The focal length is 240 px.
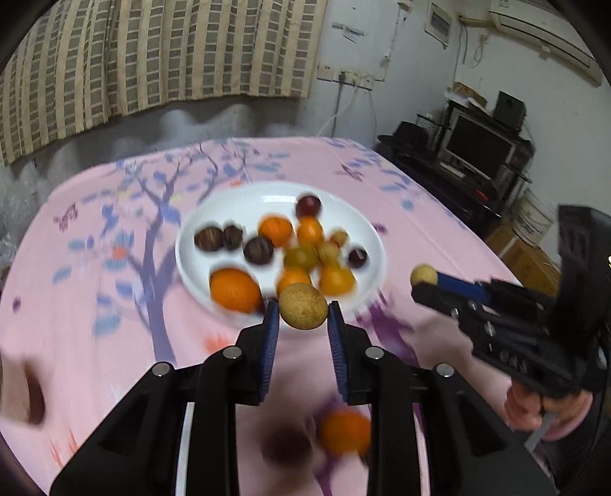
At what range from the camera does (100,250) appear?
0.244 meters

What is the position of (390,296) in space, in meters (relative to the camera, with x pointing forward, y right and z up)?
(0.275, 0.109, -0.056)

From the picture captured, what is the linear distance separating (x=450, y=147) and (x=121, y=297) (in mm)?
1678

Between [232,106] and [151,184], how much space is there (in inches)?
25.97

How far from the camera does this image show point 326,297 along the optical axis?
23.9 centimetres

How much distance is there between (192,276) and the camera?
223 millimetres

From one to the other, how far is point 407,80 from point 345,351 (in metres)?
1.508

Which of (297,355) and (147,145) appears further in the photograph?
(147,145)

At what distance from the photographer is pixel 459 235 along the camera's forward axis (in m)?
0.383

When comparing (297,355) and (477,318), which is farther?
(297,355)

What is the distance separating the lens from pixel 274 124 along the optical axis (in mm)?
957

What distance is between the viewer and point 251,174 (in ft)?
1.393

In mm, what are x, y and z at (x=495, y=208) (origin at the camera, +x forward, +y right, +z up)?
(757, 845, 186)

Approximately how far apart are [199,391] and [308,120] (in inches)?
46.12

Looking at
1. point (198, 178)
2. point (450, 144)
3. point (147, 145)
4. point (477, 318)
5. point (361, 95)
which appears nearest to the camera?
point (477, 318)

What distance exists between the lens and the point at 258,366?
0.237ft

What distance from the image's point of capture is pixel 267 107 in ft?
2.900

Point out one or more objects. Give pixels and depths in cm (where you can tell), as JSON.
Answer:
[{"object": "pink printed tablecloth", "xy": [96, 313]}, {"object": "small round tan fruit", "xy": [303, 305], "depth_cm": 12.0}, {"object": "white oval plate", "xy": [244, 202], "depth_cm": 34.5}]
